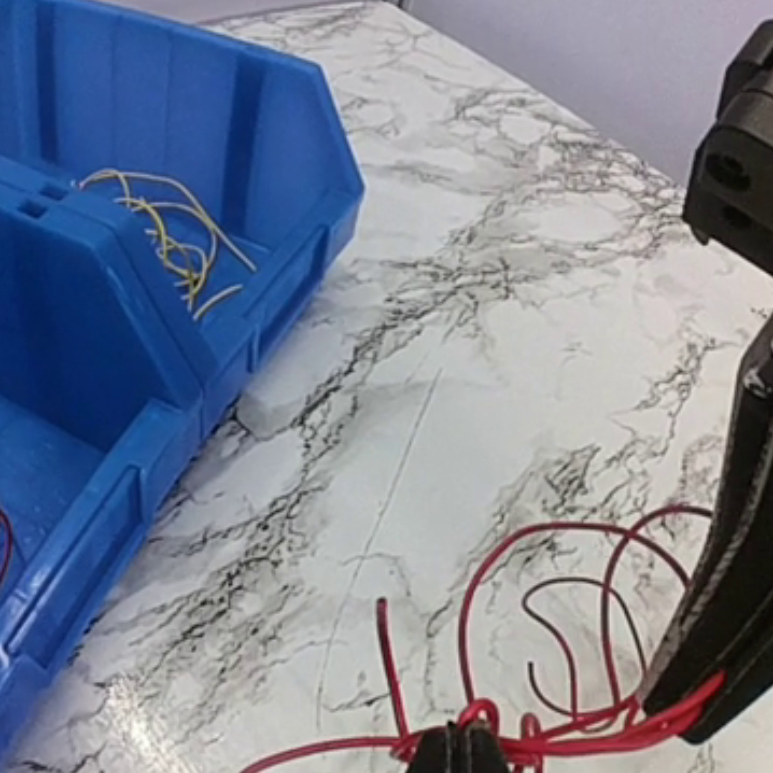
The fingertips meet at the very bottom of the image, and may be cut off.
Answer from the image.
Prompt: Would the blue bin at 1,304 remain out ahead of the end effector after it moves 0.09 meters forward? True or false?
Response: true

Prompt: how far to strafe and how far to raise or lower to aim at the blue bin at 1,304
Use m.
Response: 0.168 meters left; 0.017 meters up

